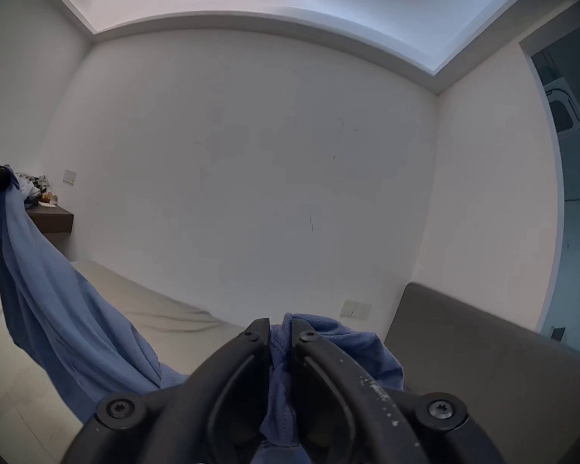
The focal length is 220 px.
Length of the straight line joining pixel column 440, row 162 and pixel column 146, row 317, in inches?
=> approx. 72.8 inches
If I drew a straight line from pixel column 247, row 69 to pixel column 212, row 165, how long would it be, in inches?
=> approx. 26.5 inches
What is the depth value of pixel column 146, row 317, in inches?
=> approx. 31.9 inches
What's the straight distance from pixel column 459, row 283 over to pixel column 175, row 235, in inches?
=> approx. 57.2 inches
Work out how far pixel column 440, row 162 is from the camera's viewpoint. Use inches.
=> approx. 43.5 inches
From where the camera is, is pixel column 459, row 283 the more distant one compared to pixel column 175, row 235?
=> no
